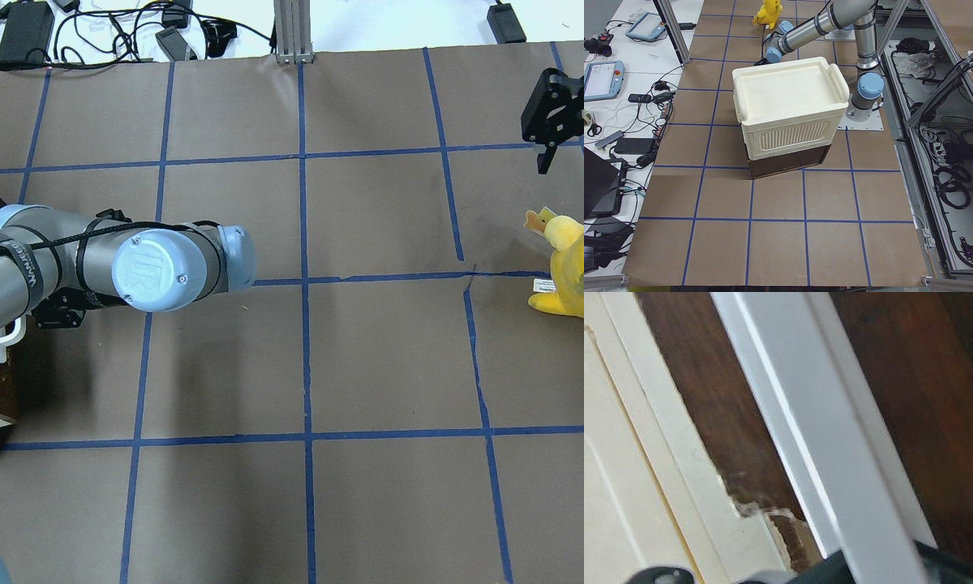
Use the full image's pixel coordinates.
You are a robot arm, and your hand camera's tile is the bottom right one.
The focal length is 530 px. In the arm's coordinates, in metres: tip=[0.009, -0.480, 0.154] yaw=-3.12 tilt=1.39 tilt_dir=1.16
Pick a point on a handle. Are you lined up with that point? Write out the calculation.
Handle: at (812, 437)
Where the gripper would land, going straight down: (910, 516)
Offset right in the image ≈ -0.025 m
Offset up in the image ≈ 0.044 m
Image right, in the arm's axes = (cos(yaw), sin(yaw)) = (cos(-3.12), sin(-3.12)) = (-1.000, -0.022)
Image up, in the arm's axes = (-sin(yaw), cos(yaw)) = (0.022, -1.000)
Move = offset right × image right + offset up × image up = -0.025 × (-1.000, -0.022) + 0.044 × (0.022, -1.000) = (0.026, -0.043) m
Target = tip + move = (0.009, -0.480) + (0.026, -0.043) = (0.035, -0.523) m
Distance to move = √(0.026² + (-0.043)²) = 0.050 m
Lined up (within 0.02 m)? 0.050 ≥ 0.02, so no
